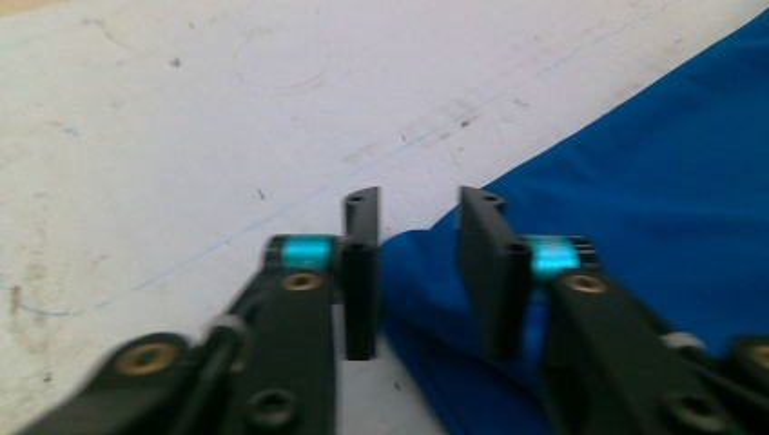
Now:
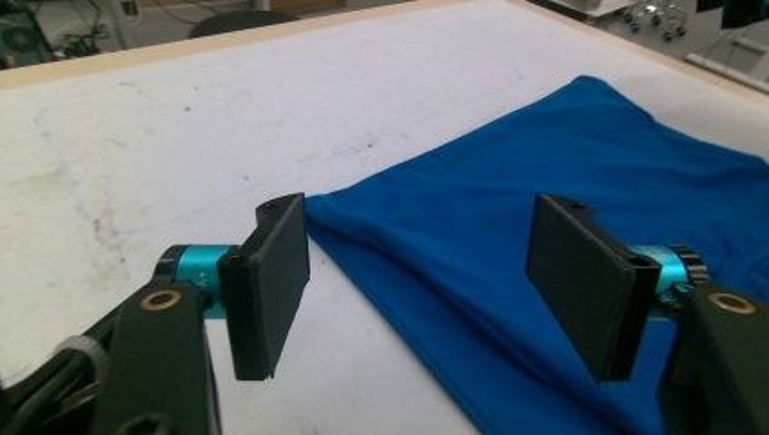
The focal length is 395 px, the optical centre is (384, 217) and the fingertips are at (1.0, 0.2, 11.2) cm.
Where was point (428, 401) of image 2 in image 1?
out of view
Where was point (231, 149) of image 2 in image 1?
[239, 137]
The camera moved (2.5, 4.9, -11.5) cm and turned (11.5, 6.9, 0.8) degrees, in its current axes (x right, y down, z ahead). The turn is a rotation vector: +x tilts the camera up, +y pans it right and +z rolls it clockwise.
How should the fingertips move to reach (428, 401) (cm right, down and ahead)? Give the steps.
Same point in image 1: out of view, so can't triangulate
Depth ≈ 17.5 cm
Right of the camera = (x - centre x) · depth / focal length = (428 - 384) · 17.5 / 395 = 1.9 cm
Down from the camera = (y - centre y) · depth / focal length = (401 - 217) · 17.5 / 395 = 8.2 cm
Offset = (right, down, depth) - fingertips = (1.9, 8.2, 17.5) - (1.0, 0.2, 11.2) = (0.9, 8.0, 6.3) cm
Between the fingers? no
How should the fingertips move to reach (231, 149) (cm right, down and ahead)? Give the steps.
Same point in image 1: (239, 137)
Lens distortion: small
With the camera's turn undone = (239, 137) rotated by (-11.5, -6.9, -0.8) degrees = (185, 218)
Shift in y = 218 - 149 = 69 px
Pixels from centre = 218 - 217 = 1 px
Depth = (focal length · move down - pixels from centre · move ahead) / shift = (395 · 4.9 - 1 · (-11.5)) / 69 = (1935.5 - (-11.5)) / 69 = 1947 / 69 = 28.2 cm
Right of the camera = (x - centre x) · depth / focal length = (231 - 384) · 28.2 / 395 = -10.9 cm
Down from the camera = (y - centre y) · depth / focal length = (149 - 217) · 28.2 / 395 = -4.9 cm
Offset = (right, down, depth) - fingertips = (-10.9, -4.9, 28.2) - (1.0, 0.2, 11.2) = (-11.9, -5.1, 17.0) cm
Between the fingers? no
